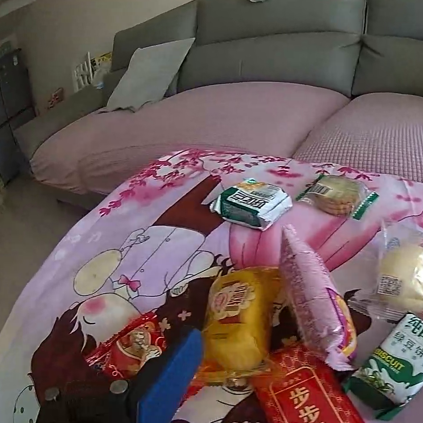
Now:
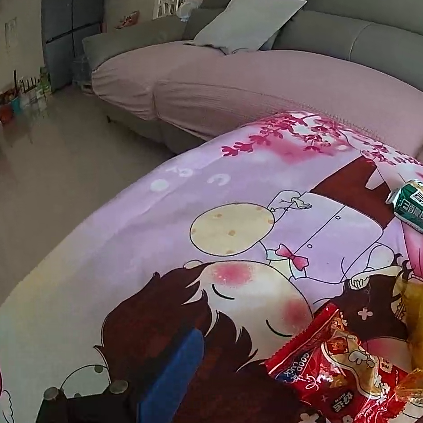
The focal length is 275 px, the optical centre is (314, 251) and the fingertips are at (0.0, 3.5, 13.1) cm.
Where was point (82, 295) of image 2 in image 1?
[21, 345]
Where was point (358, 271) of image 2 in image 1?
[179, 280]
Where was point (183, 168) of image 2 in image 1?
[74, 236]
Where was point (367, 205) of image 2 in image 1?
[196, 220]
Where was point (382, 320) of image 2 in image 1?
[199, 317]
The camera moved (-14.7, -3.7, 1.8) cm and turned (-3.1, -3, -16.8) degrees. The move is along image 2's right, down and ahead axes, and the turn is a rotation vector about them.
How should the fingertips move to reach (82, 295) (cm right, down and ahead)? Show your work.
Same point in image 1: (21, 345)
Lens distortion: too large to triangulate
Depth by eye ≈ 15.5 cm
Right of the camera ≈ -18.1 cm
Down from the camera ≈ 3.4 cm
Offset = (right, down, depth) - fingertips = (-18.1, 3.4, 15.5) - (0.0, 3.5, 13.1) = (-18.1, -0.1, 2.4) cm
Is that point where the fingertips would close? no
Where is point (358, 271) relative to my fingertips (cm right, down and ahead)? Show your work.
Same point in image 1: (179, 280)
Lens distortion: too large to triangulate
Depth by eye ≈ 21.8 cm
Right of the camera = (x - centre x) · depth / focal length = (358 - 314) · 21.8 / 275 = 3.5 cm
Down from the camera = (y - centre y) · depth / focal length = (271 - 251) · 21.8 / 275 = 1.6 cm
Offset = (right, down, depth) - fingertips = (3.5, 1.6, 21.8) - (0.0, 3.5, 13.1) = (3.5, -1.9, 8.7) cm
Is that point where the fingertips would close? no
